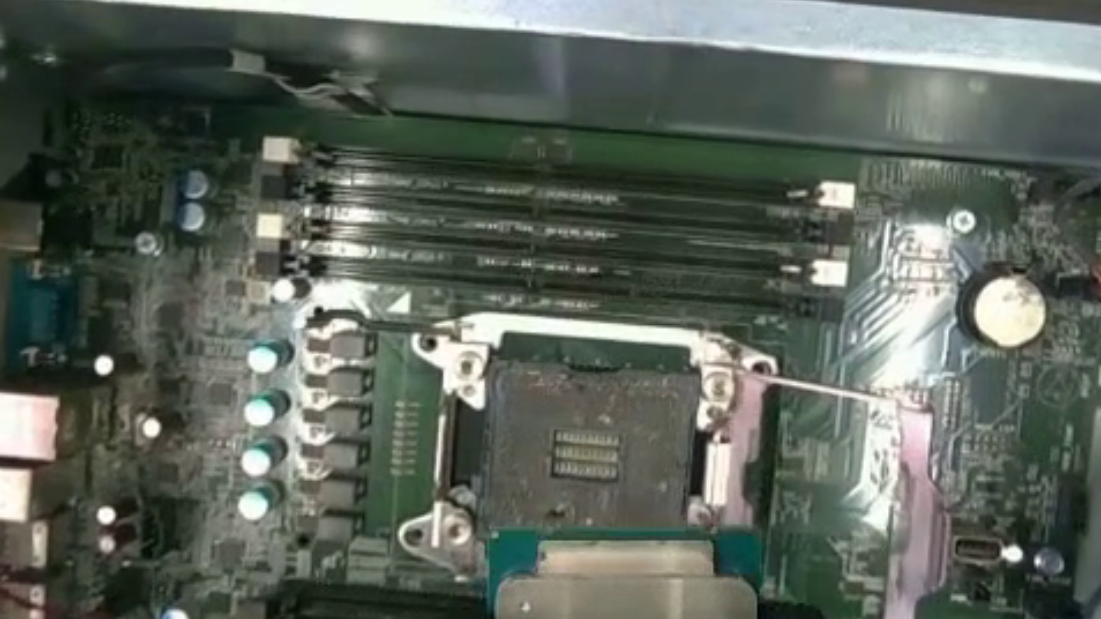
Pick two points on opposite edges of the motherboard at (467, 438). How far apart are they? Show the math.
Physical span ≈ 28.7 cm
Edge pixels: (88, 438), (1088, 438)
Span in pixels = 1088 - 88 = 1000 px
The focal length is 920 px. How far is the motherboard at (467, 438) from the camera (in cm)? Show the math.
Depth = focal length × physical span / span in pixels = 920 × 28.7 / 1000 = 26.4 cm
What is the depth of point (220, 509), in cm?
26.5
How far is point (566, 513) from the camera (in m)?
0.260
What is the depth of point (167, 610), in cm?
25.8
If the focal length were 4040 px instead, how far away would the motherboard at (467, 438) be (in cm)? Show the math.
Depth = focal length × physical span / span in pixels = 4040 × 28.7 / 1000 = 115.9 cm
